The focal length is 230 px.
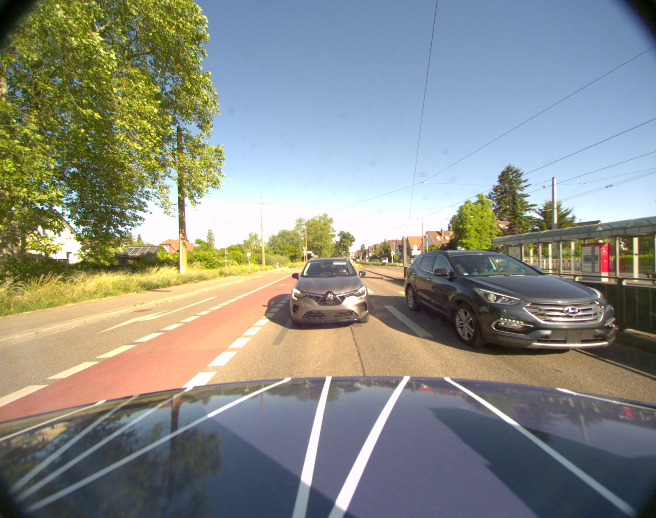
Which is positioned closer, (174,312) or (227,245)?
(174,312)

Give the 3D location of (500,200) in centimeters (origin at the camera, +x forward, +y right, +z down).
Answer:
(7010, 5211, -1851)

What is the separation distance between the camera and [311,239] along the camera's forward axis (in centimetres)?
7670

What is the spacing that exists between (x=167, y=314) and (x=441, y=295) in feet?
27.1

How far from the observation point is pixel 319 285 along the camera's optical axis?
539 cm

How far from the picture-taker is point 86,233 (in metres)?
13.2

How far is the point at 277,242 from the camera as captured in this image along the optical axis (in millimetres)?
63822

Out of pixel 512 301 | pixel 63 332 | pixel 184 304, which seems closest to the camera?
pixel 512 301

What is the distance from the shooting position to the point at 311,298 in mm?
4765

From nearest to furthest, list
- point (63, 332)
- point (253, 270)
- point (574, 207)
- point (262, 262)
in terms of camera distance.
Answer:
point (63, 332), point (253, 270), point (262, 262), point (574, 207)

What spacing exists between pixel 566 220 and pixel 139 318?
211 ft

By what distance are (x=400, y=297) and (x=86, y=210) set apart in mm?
16975

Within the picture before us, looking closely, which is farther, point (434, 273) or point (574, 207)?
point (574, 207)

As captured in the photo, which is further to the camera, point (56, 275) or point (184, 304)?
point (56, 275)

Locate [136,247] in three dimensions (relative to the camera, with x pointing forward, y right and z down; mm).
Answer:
(32724, -27460, -2028)

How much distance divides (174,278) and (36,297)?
5.81 m

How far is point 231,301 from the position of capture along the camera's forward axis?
9.60 meters

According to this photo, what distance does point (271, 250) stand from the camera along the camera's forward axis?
61.0 m

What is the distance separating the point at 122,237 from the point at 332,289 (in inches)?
541

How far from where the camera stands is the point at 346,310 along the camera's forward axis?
4540 mm

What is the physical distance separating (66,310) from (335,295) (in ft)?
31.0

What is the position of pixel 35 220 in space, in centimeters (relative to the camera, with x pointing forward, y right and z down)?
(801, -1021, -144)

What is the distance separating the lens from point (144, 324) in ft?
21.2
